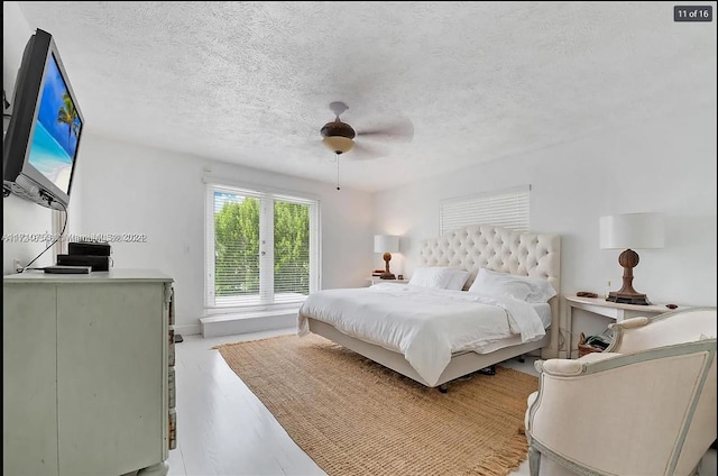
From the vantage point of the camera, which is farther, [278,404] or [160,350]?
[278,404]

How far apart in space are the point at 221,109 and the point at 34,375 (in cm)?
226

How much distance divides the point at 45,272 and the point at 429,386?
2456mm

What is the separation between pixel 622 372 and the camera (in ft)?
3.86

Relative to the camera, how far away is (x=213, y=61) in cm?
202

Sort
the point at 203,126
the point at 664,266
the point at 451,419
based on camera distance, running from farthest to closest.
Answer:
the point at 203,126
the point at 664,266
the point at 451,419

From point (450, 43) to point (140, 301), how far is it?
2091 mm

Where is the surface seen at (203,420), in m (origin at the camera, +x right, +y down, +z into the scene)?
(-1.03, 1.21, 2.07)

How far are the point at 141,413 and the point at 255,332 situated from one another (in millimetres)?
3070

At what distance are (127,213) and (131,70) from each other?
7.24 feet

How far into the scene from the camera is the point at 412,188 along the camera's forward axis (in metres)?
5.30

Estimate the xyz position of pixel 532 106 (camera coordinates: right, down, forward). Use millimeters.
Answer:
(1433, -1090, 2570)

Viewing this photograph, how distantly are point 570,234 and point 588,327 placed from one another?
3.17 ft

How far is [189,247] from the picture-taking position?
13.6ft

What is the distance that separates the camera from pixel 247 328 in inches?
170

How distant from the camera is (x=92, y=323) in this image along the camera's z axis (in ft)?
4.22

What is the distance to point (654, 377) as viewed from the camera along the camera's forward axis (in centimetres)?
111

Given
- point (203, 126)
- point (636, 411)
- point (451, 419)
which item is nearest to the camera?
point (636, 411)

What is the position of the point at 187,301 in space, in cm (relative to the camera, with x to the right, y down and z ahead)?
(-228, 84, 414)

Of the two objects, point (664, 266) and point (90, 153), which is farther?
point (90, 153)

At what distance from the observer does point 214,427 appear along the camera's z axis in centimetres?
199

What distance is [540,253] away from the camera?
3486 mm
